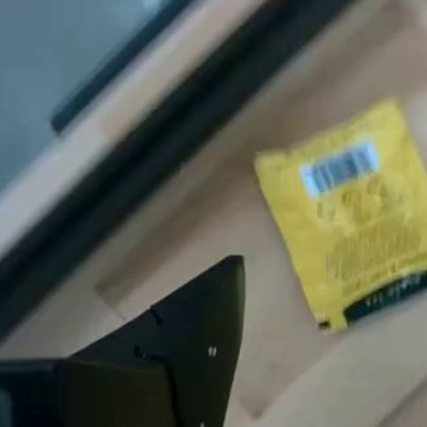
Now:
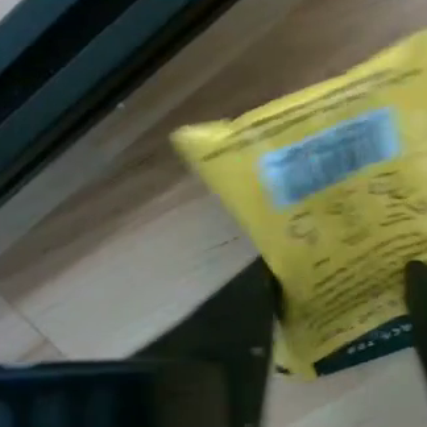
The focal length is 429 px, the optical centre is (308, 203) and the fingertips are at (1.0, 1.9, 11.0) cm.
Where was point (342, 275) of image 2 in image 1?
[356, 245]
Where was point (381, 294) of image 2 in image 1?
[384, 261]
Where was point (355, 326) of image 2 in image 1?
[369, 283]
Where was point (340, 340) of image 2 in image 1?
[357, 294]
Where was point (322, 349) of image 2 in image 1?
[346, 301]
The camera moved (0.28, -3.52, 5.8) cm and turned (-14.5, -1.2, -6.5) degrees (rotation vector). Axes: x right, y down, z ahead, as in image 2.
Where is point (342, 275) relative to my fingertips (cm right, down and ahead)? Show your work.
Match in image 1: (356, 245)
Lens distortion: small
Without the rotation = (356, 245) rotated by (14.5, 1.2, 6.5) degrees = (367, 142)
Shift in y = 142 - 275 = -133 px
Pixels from centre = 142 - 203 = -61 px
Depth = (focal length * move down - pixels from centre * move ahead) / shift = (429 * (-3.52) - (-61) * 5.8) / (-133) = (-1510.08 - (-353.8)) / (-133) = -1156.28 / (-133) = 8.7 cm
Right of the camera = (x - centre x) * depth / focal length = (342 - 308) * 8.7 / 429 = 0.7 cm
Down from the camera = (y - centre y) * depth / focal length = (275 - 203) * 8.7 / 429 = 1.5 cm
Offset = (right, down, depth) - fingertips = (0.7, 1.5, 8.7) - (1.0, 1.9, 11.0) = (-0.3, -0.4, -2.3) cm
Between the fingers? maybe
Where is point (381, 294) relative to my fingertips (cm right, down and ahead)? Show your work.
Match in image 1: (384, 261)
Lens distortion: small
Without the rotation = (384, 261) rotated by (14.5, 1.2, 6.5) degrees = (392, 161)
Shift in y = 161 - 294 = -133 px
Pixels from centre = 161 - 203 = -42 px
Depth = (focal length * move down - pixels from centre * move ahead) / shift = (429 * (-3.52) - (-42) * 5.8) / (-133) = (-1510.08 - (-243.6)) / (-133) = -1266.48 / (-133) = 9.5 cm
Right of the camera = (x - centre x) * depth / focal length = (381 - 308) * 9.5 / 429 = 1.6 cm
Down from the camera = (y - centre y) * depth / focal length = (294 - 203) * 9.5 / 429 = 2.0 cm
Offset = (right, down, depth) - fingertips = (1.6, 2.0, 9.5) - (1.0, 1.9, 11.0) = (0.6, 0.1, -1.5) cm
Between the fingers? yes
